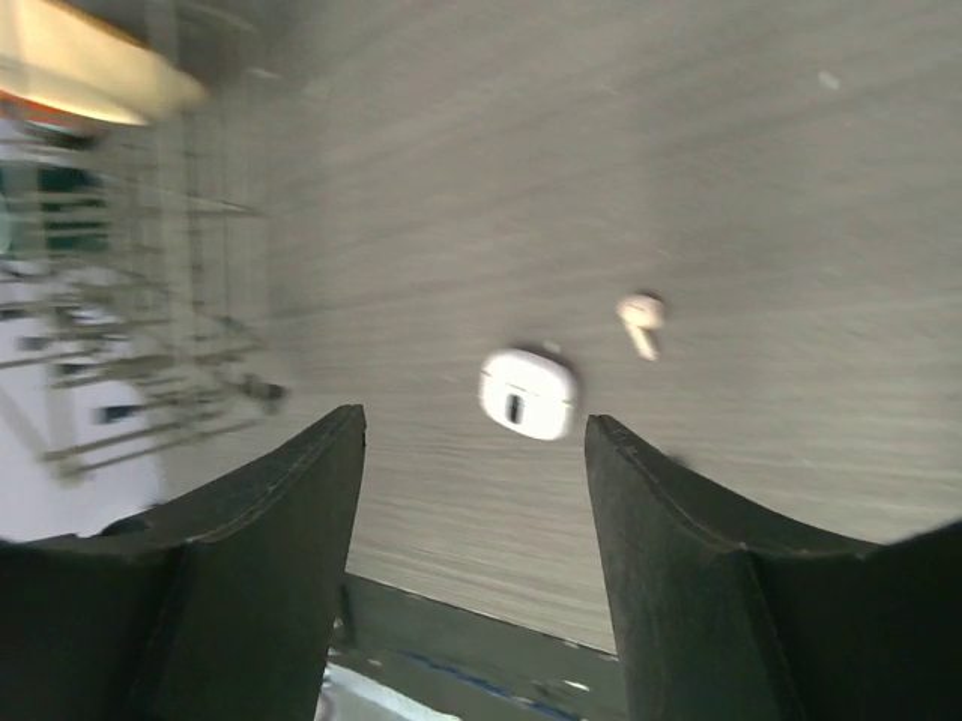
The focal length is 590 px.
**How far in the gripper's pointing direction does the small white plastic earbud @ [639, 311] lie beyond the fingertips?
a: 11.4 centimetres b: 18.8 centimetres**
a: 11.4 centimetres

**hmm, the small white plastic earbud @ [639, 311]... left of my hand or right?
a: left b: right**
b: right

